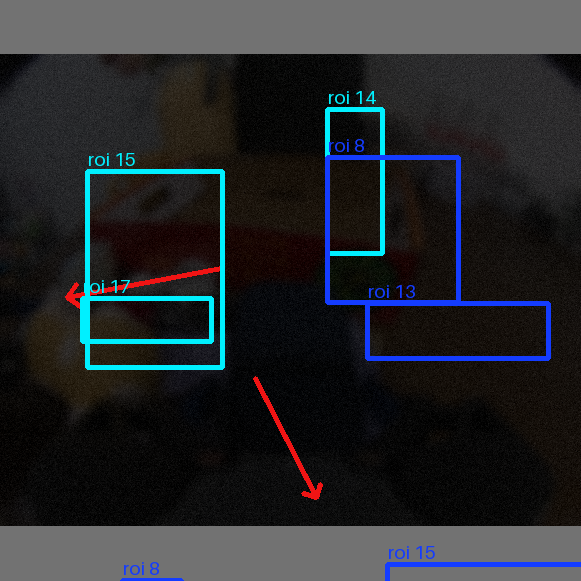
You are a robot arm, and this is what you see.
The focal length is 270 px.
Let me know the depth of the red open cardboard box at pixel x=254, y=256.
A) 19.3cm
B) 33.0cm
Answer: A
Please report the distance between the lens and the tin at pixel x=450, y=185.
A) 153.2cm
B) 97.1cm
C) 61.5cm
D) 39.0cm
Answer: D
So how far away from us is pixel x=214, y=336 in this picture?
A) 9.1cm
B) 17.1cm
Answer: B
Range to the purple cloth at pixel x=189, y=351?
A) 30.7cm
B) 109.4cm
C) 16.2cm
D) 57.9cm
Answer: C
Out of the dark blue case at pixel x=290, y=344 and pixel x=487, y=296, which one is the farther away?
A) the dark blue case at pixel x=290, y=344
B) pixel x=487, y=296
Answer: B
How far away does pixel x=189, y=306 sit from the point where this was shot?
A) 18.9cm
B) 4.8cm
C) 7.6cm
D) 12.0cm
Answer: A
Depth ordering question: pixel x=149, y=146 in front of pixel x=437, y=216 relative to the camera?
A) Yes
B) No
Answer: B
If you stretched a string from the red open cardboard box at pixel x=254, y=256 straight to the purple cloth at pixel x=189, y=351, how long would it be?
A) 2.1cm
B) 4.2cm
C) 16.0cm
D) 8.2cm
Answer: D
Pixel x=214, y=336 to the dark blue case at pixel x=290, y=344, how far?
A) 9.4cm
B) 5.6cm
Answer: B
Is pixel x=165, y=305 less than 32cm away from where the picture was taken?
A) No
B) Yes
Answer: B
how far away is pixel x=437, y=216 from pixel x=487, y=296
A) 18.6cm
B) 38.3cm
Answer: A
